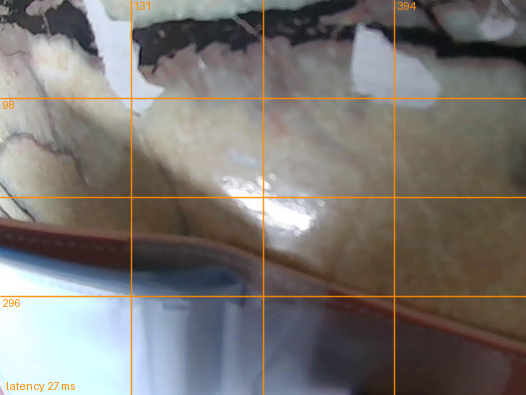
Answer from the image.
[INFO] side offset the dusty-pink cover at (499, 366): Right: 34 millimeters
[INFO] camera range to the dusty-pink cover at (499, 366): 76 millimeters
